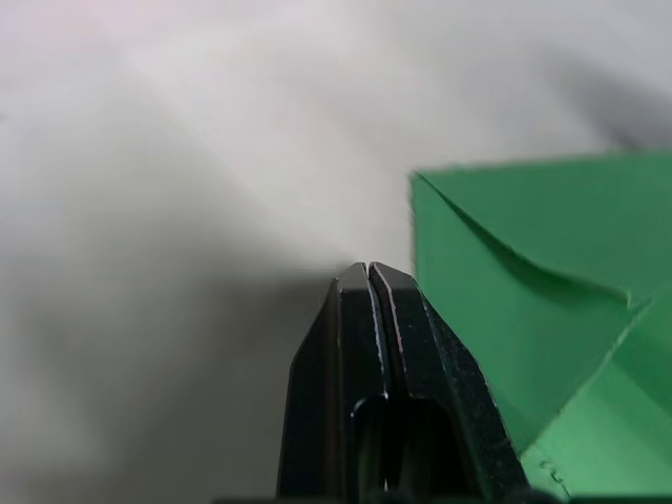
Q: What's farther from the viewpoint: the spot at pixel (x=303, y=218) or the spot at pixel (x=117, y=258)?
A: I think the spot at pixel (x=303, y=218).
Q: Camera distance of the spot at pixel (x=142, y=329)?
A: The depth is 8.8 cm.
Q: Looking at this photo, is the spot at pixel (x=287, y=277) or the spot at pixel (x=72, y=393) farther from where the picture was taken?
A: The spot at pixel (x=287, y=277) is farther.
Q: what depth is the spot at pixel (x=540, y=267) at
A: I'd estimate 11.3 cm.
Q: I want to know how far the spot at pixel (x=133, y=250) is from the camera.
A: Looks like 9.5 cm.
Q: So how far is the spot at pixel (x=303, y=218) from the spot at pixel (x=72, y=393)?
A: I get 6.6 cm.
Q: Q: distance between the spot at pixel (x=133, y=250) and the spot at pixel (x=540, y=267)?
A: Straight line: 10.5 cm.
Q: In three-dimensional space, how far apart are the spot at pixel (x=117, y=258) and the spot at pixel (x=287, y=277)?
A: Roughly 4.0 cm in a straight line.
